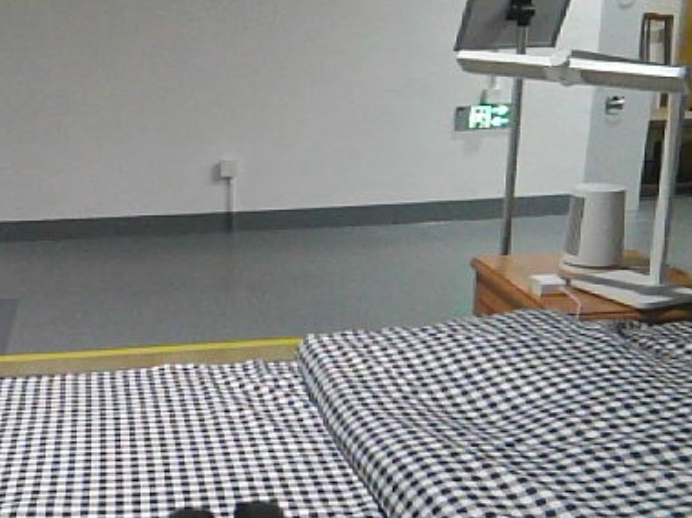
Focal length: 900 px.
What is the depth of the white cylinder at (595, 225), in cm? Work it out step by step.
Physical span ≈ 18.4 cm
Endpoints: (591, 267), (601, 182)
Span in the image = √((601 − 591)² + (267 − 182)²) = 86 px
Distance = focal length × physical span ÷ span in the image = 900 × 18.4 ÷ 86 = 192.6 cm
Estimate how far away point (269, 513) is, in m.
0.11
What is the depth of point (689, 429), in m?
1.05
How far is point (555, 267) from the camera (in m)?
2.05
